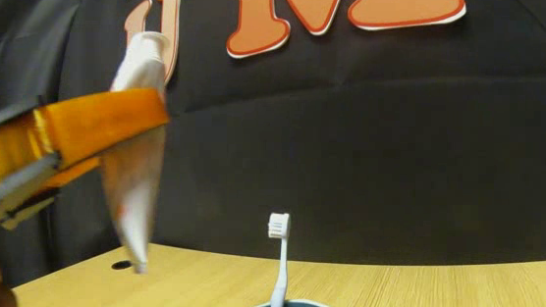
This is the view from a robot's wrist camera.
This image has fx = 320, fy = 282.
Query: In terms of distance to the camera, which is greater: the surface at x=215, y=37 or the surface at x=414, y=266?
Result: surface at x=215, y=37
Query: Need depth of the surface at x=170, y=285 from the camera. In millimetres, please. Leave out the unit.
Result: 497
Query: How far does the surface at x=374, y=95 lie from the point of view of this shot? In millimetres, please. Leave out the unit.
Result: 410
